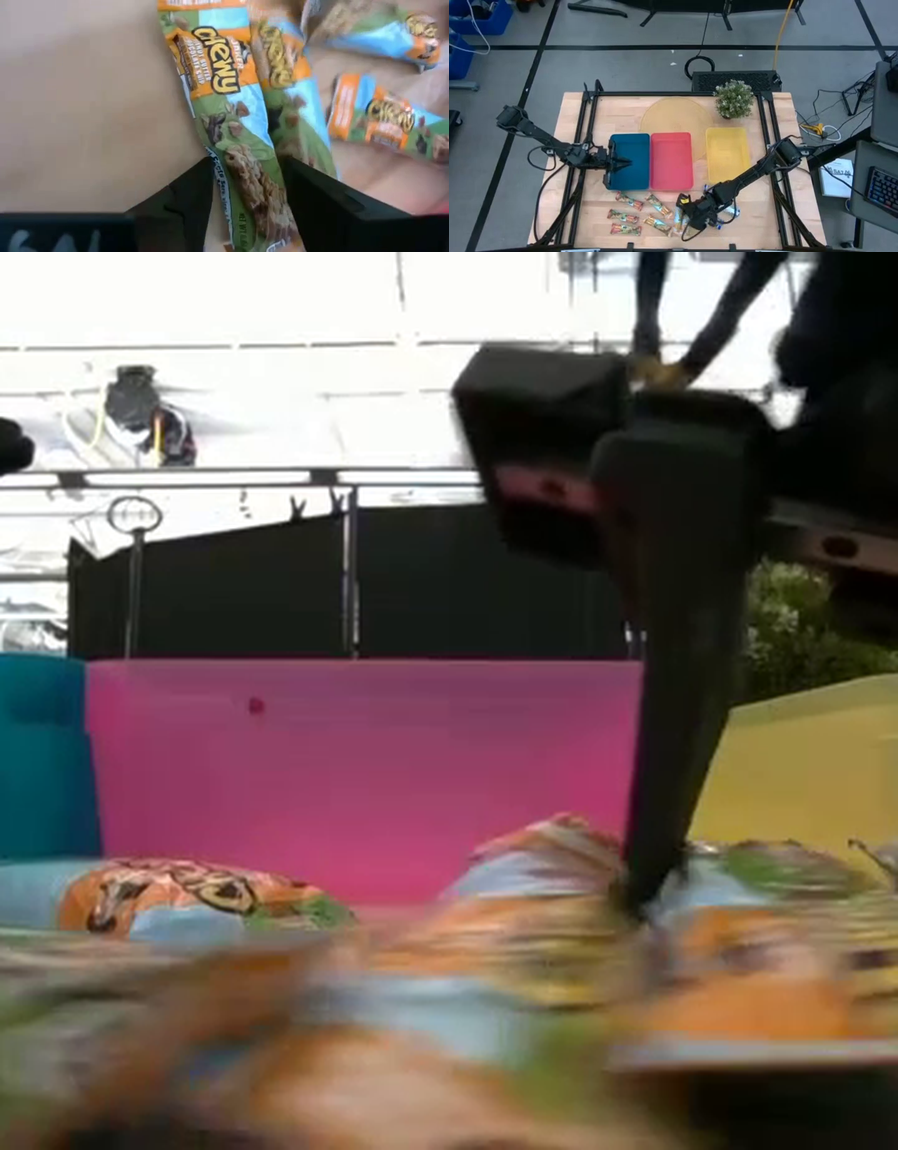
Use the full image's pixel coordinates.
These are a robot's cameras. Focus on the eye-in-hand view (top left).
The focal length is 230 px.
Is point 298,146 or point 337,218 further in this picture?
point 298,146

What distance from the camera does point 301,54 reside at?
10.8 cm

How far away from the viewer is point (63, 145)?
0.301 ft

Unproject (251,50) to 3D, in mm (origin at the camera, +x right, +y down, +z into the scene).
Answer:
(12, -36, 105)

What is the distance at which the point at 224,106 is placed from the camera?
9.5 centimetres

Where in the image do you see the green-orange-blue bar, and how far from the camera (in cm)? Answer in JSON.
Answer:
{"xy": [245, 183], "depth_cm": 9.4}

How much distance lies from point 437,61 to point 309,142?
104mm

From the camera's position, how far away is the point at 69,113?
0.303ft

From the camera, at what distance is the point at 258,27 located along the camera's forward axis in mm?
106

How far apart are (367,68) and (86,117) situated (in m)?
0.15

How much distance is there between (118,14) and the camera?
98 mm

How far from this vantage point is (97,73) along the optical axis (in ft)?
0.31

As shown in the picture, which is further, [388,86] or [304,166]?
[388,86]

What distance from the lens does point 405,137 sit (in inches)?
4.99

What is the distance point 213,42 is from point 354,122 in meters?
0.08

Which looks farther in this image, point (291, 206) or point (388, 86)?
point (388, 86)

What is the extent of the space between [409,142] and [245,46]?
10.8 cm

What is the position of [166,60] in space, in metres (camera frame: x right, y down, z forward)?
(-0.027, -0.030, 0.103)
